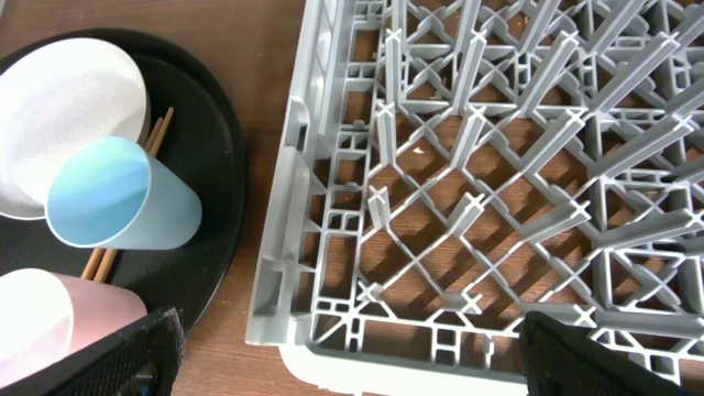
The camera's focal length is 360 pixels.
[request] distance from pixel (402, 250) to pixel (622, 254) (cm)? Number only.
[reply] 15.3
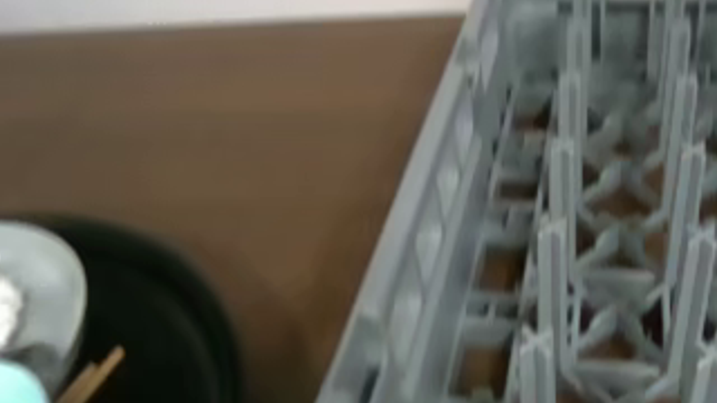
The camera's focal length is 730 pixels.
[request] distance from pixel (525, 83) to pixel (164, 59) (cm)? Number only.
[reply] 32.2
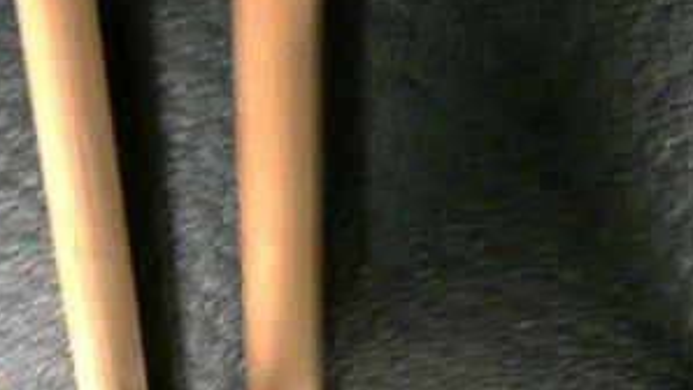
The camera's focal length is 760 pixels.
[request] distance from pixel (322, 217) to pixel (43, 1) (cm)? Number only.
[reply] 3.3
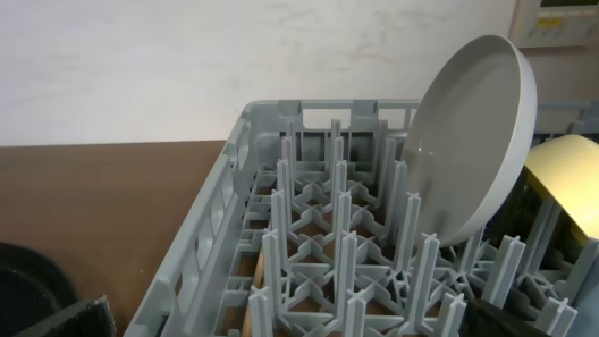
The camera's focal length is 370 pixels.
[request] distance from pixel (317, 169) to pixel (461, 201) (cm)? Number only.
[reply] 22.3
